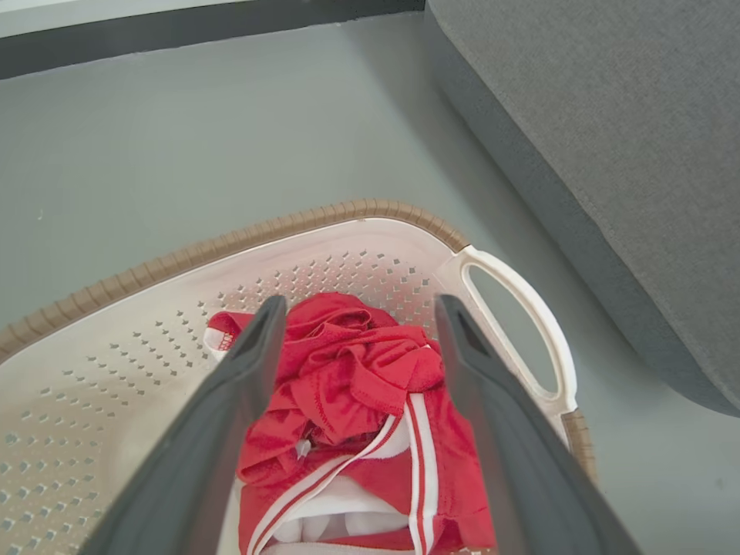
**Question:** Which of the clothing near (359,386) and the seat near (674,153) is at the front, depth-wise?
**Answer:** The clothing is closer to the camera.

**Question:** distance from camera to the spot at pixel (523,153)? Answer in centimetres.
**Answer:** 36.8 cm or so.

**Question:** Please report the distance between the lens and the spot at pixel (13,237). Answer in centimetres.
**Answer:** 27.6 cm, roughly.

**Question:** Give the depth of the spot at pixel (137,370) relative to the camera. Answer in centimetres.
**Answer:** Its depth is about 23.3 cm.

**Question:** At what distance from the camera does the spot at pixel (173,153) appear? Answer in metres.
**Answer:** Approximately 0.343 m.

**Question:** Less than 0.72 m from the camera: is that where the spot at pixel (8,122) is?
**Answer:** yes

